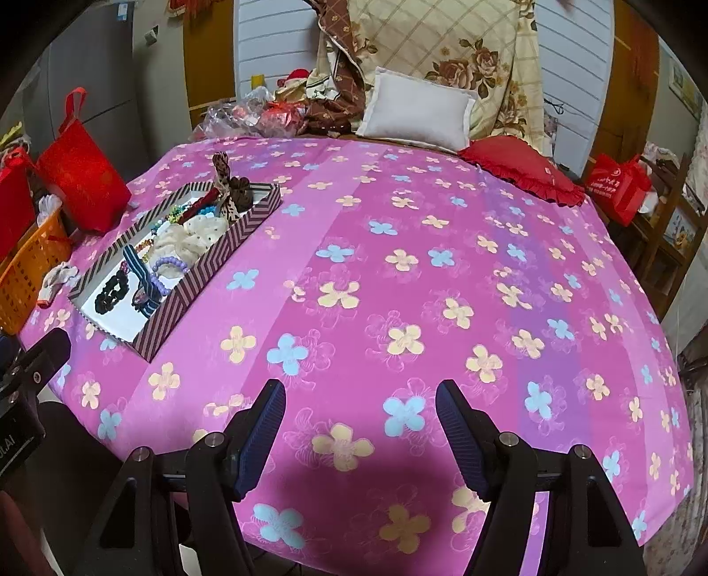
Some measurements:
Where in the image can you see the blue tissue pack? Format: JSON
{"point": null}
